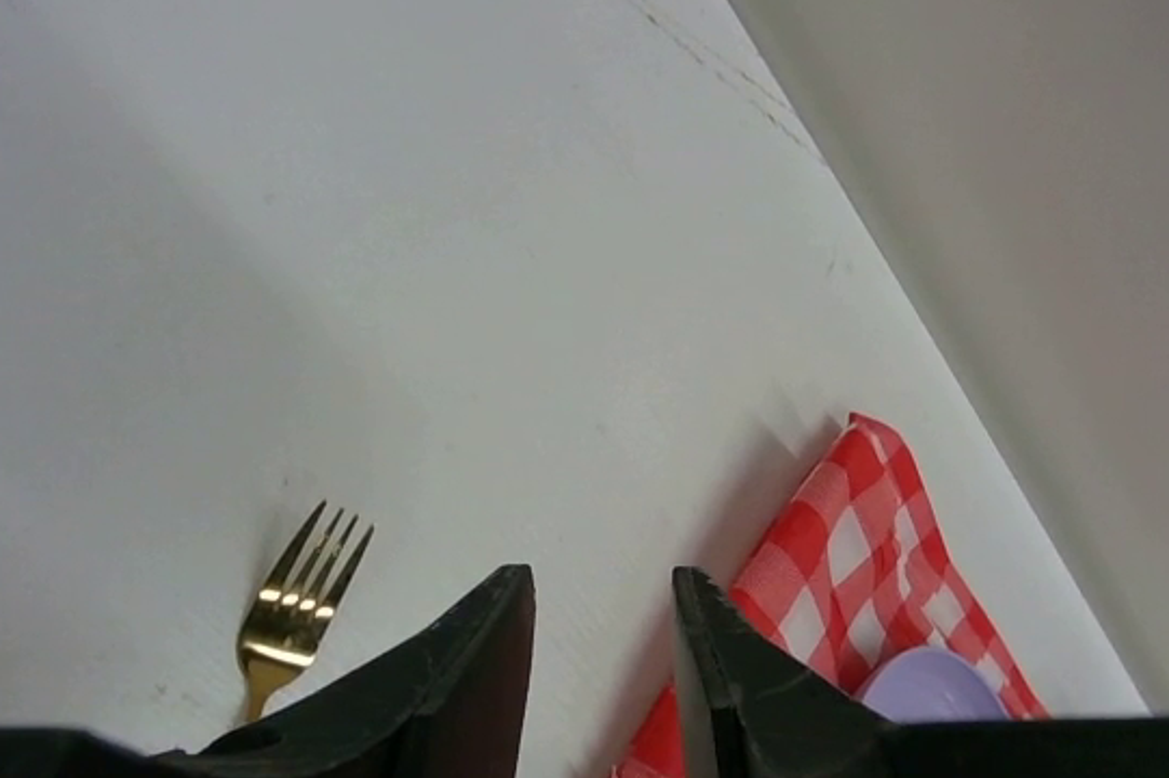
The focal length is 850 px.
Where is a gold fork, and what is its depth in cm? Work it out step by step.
Location: (288, 619)
Edge pixels: (244, 708), (343, 511)
Size in the image = √((343 - 244)² + (708 - 511)²) = 220 px
Physical size ≈ 6.8 cm
Distance from the camera = focal length × physical size / size in the image = 850 × 6.8 / 220 = 26.3 cm
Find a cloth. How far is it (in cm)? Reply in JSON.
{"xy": [850, 582], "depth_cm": 41.6}
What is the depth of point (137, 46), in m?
0.27
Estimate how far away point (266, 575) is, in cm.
25.9
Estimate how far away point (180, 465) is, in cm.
24.9
